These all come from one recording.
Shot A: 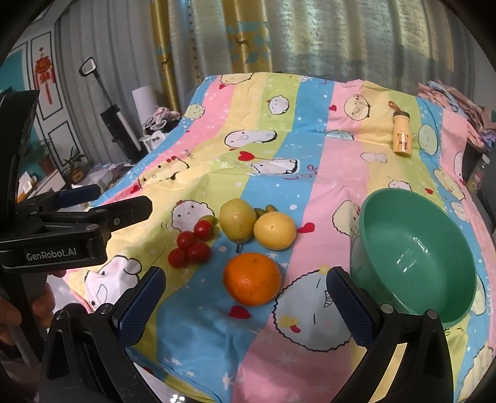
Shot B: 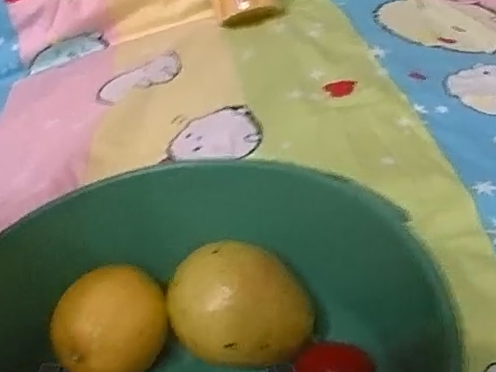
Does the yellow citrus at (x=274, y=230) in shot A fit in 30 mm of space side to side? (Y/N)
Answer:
N
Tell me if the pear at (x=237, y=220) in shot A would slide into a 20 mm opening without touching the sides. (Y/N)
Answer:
N
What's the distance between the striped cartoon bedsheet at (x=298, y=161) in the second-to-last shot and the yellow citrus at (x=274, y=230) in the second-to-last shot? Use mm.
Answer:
They're about 237 mm apart.
